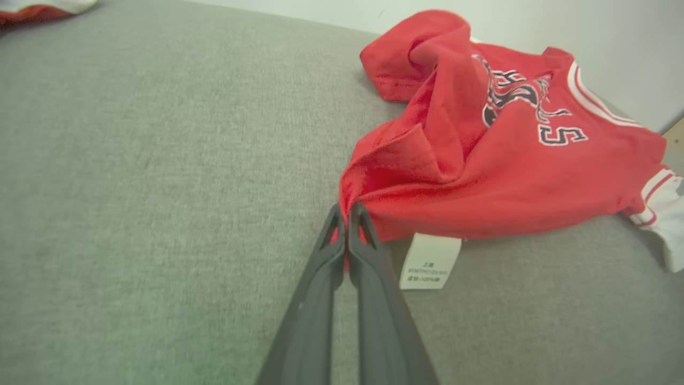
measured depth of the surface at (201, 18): 25.5 centimeters
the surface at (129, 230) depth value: 11.8 centimeters
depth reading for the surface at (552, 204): 18.2 centimeters
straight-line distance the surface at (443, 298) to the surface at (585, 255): 12.7 centimeters
